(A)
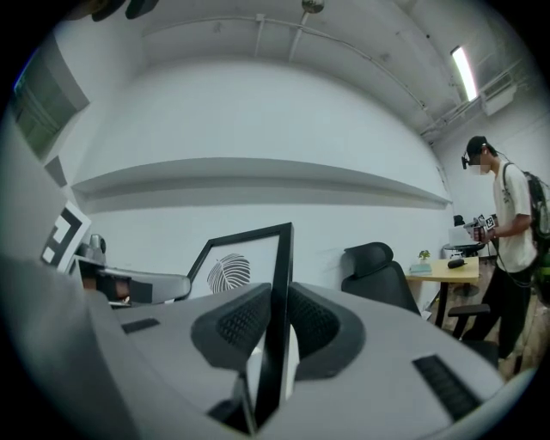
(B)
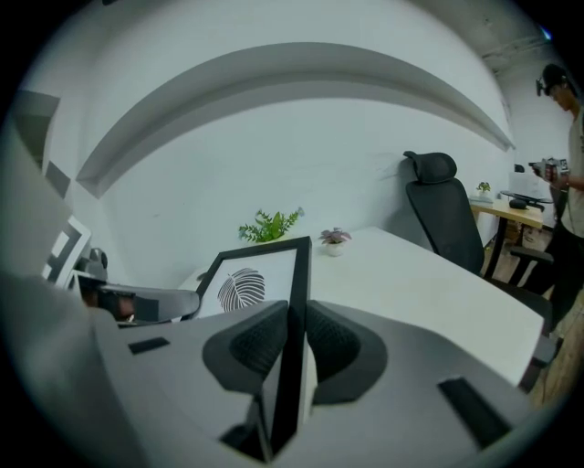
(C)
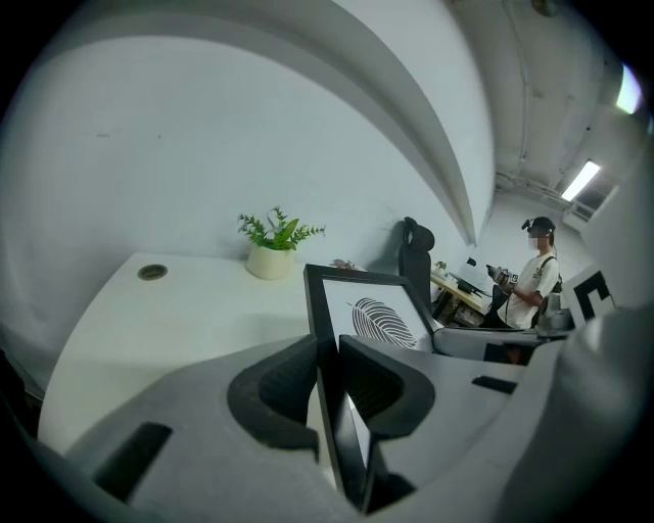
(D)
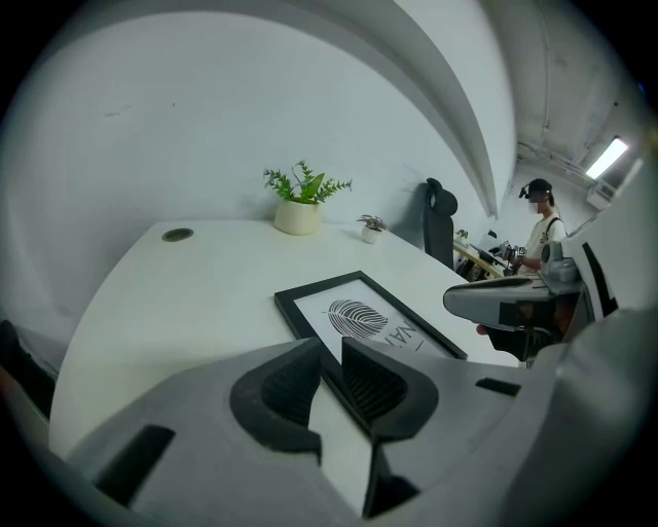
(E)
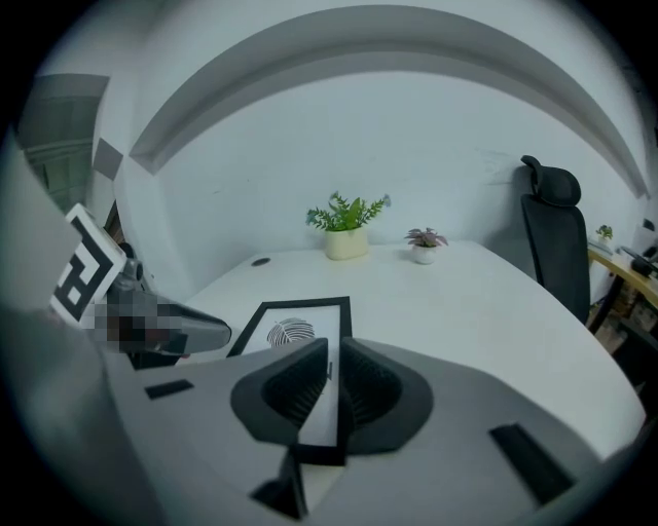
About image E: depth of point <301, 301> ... 248 millimetres.
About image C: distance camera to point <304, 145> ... 387 millimetres.
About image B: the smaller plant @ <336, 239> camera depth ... 386 millimetres.
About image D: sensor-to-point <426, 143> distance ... 580 millimetres.
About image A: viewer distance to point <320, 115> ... 727 millimetres.
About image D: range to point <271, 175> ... 315 millimetres.
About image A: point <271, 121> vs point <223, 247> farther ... Point <271, 121>.
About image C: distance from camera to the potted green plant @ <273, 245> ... 376 millimetres.
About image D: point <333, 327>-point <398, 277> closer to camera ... Point <333, 327>.
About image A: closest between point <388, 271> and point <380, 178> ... Point <388, 271>.
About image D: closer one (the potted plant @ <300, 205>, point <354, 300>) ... Point <354, 300>.
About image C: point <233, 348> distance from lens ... 177 millimetres.
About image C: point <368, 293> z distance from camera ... 152 millimetres.
